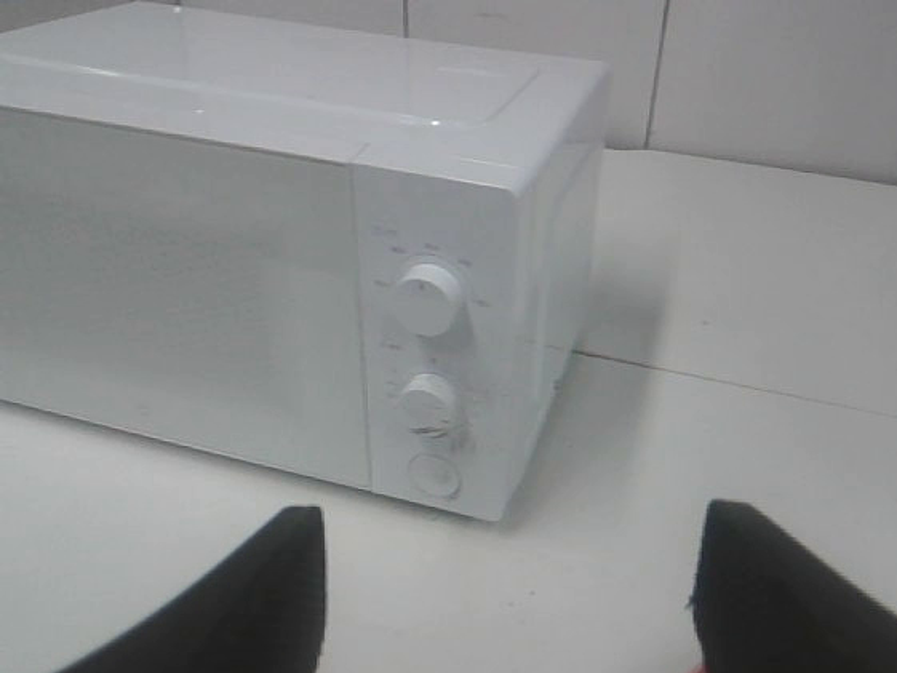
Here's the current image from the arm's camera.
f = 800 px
Measured sideways from the fingers, the position of the microwave seen at <255, 270> is 15 cm left.
Measured along the approach axis, the fingertips are short of the microwave seen at <255, 270> by 37 cm.
